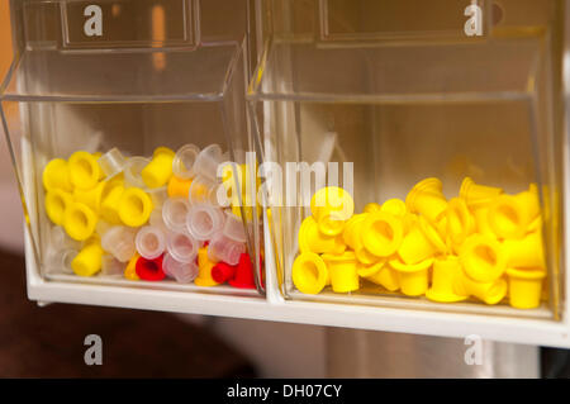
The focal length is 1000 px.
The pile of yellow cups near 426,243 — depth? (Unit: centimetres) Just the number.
37.0
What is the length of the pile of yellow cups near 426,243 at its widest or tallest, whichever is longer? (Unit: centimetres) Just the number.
9.0
